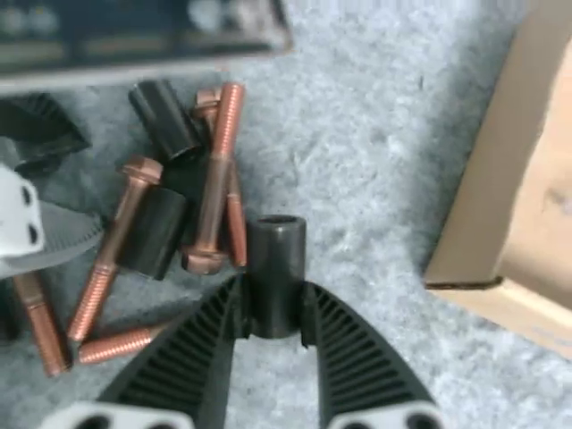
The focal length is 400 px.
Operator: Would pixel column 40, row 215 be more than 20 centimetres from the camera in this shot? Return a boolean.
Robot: False
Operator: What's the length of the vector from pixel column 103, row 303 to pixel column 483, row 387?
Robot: 15.7 centimetres.
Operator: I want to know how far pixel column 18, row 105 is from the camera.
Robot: 13.1 centimetres.
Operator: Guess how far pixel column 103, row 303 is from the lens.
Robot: 15.5 centimetres.
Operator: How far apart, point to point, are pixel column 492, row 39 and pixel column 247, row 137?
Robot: 13.4 centimetres.
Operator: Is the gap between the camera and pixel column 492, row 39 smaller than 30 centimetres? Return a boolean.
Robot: True
